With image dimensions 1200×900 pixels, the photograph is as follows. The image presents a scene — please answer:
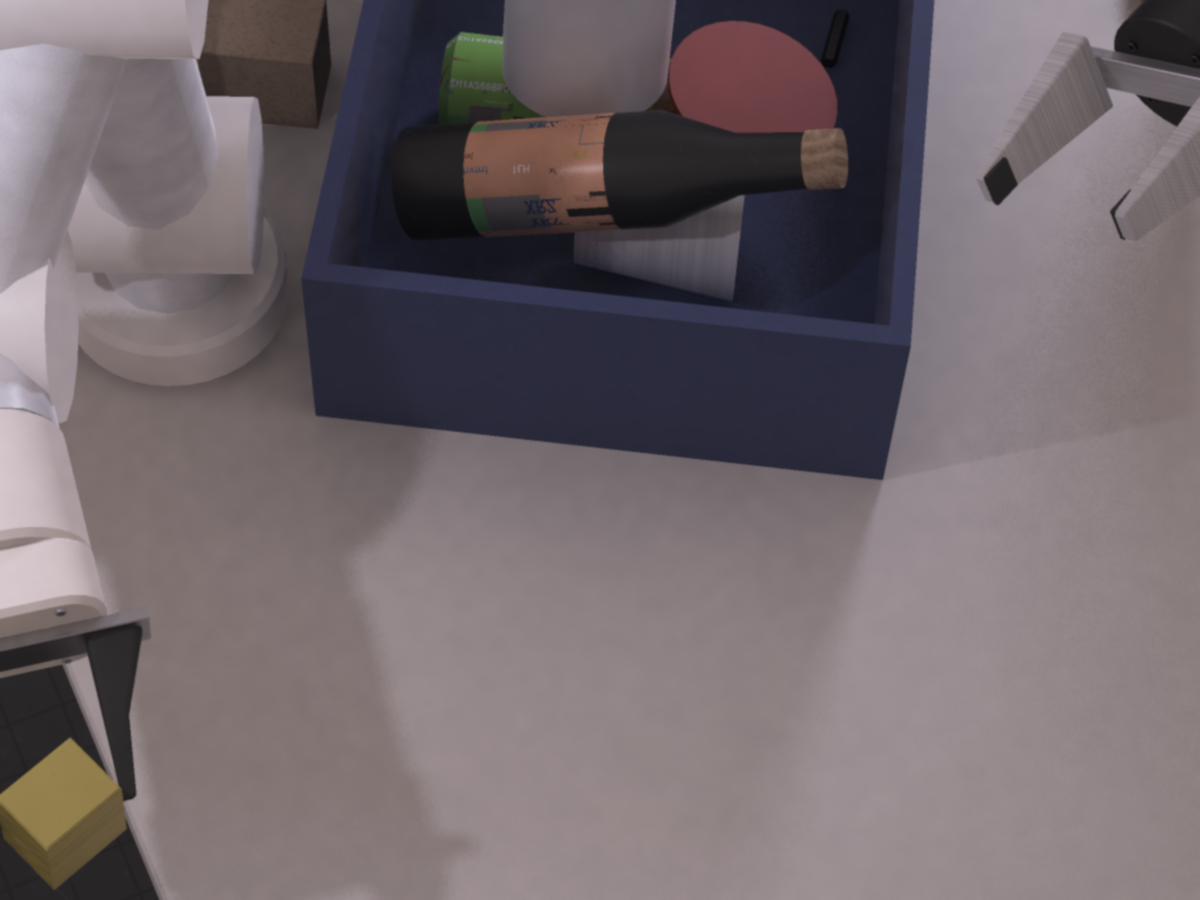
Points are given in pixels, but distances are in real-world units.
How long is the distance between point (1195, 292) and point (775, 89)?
257 mm

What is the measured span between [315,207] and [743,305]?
245mm

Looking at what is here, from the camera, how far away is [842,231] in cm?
152.4

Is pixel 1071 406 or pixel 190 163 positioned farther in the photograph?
pixel 1071 406

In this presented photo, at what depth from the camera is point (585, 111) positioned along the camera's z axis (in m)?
1.439

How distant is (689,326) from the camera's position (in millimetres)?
1345

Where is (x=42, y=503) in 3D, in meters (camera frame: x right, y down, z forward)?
(-0.236, 0.023, 1.164)

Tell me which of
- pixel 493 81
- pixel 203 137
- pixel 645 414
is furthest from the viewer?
pixel 493 81

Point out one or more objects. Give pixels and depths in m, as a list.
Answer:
- coaster (750, 81): 1.486 m

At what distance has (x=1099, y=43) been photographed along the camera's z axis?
1.610m

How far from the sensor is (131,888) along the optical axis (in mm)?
2279

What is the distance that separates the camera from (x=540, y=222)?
1413mm

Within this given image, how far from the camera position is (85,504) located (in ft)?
4.647

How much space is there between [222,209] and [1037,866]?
512mm

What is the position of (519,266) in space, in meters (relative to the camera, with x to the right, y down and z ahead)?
(-0.044, -0.100, 1.505)

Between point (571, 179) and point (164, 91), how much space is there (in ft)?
0.794

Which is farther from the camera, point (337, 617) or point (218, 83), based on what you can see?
point (218, 83)

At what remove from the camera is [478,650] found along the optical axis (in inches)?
54.14
